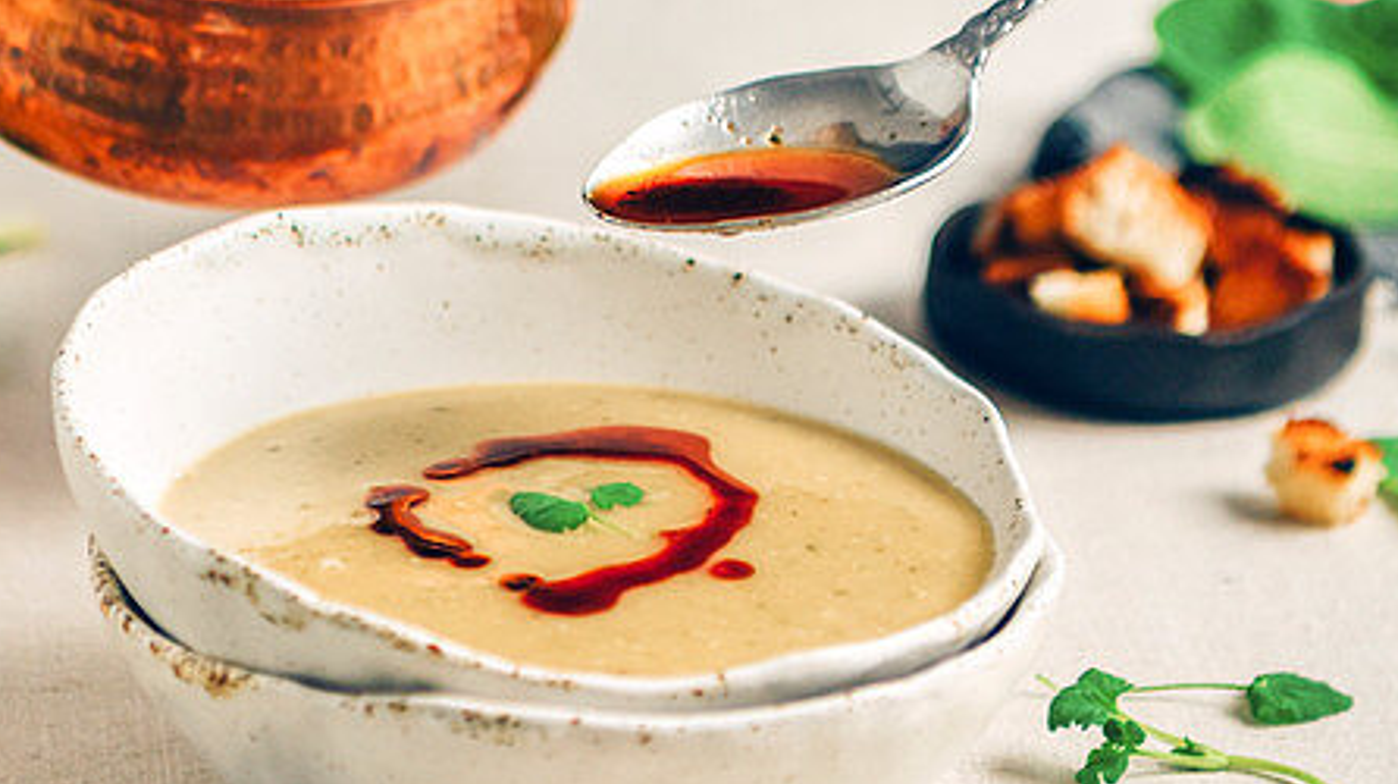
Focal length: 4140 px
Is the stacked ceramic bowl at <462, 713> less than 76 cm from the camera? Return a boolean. true
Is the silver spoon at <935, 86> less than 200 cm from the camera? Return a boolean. true
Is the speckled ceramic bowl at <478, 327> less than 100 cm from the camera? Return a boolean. true
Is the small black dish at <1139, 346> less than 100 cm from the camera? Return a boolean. true
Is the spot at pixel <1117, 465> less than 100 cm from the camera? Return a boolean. true
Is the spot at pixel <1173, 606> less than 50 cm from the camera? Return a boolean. false
